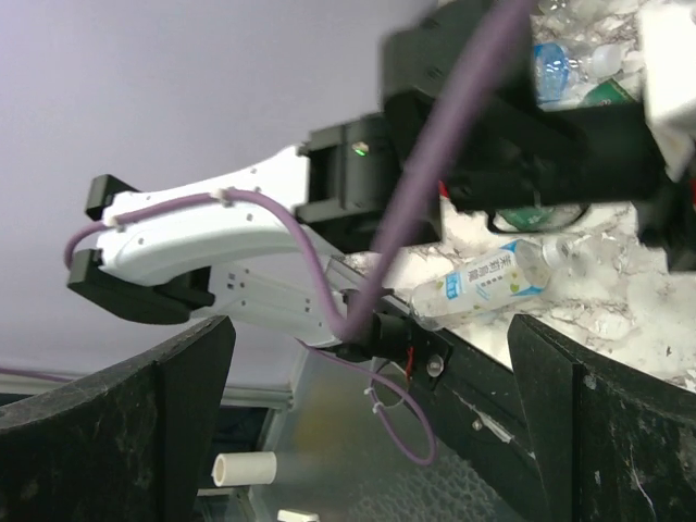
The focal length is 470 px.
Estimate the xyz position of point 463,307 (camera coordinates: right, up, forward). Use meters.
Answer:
(0.137, -0.054, 0.546)

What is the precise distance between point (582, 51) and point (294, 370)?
2.436 ft

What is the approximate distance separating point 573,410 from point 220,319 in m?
0.099

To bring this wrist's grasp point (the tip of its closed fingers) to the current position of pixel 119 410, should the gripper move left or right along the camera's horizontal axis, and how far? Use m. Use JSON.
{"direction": "left", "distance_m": 0.048}

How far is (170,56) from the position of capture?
0.723 m

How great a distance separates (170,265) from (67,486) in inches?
11.88

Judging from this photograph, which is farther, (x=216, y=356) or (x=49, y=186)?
(x=49, y=186)

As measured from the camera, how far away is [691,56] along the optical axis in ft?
0.512

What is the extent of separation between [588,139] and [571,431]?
18.1cm

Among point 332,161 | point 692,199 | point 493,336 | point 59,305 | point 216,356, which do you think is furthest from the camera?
point 59,305

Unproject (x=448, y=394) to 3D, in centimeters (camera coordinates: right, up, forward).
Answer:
(13.1, -17.3, 60.0)

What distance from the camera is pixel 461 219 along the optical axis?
65.8 centimetres

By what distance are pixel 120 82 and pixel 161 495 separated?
73.2cm

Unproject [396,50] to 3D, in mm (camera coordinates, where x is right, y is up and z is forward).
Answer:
(21, 91, 204)

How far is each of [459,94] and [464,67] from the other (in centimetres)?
1.1

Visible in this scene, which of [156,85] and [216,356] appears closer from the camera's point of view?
[216,356]

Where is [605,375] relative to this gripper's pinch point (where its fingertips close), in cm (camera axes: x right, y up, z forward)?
(4.4, -0.3, -6.1)

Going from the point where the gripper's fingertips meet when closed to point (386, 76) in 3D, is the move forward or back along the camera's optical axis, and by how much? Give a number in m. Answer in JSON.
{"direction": "forward", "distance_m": 0.052}

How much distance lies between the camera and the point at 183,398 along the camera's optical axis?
116mm

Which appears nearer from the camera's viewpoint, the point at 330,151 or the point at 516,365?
the point at 516,365

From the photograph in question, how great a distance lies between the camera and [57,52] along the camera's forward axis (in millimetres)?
665

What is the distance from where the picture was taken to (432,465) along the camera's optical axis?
1.962 feet

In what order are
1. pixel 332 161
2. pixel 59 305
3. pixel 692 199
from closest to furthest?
pixel 692 199
pixel 332 161
pixel 59 305

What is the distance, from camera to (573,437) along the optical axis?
0.095 meters

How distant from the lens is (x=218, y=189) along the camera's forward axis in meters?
0.315

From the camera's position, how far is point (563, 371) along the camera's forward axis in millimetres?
100

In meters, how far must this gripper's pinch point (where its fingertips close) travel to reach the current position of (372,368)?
0.622
